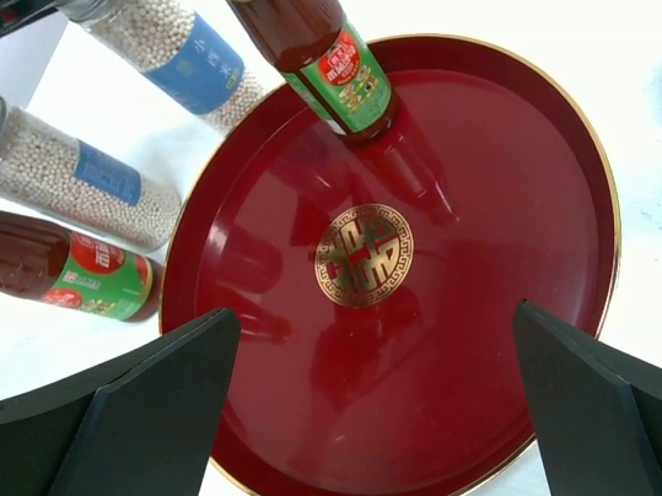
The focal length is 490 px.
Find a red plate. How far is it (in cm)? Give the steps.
Location: (486, 324)
Endpoints: (254, 494), (516, 58)
Apparent size = √((516 − 254)² + (494 − 58)²) = 509 px
True size ≈ 29.1 cm
Depth = focal length × true size / apparent size = 490 × 29.1 / 509 = 28.0 cm
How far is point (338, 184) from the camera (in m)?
0.336
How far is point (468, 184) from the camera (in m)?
0.294
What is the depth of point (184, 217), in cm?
35.9
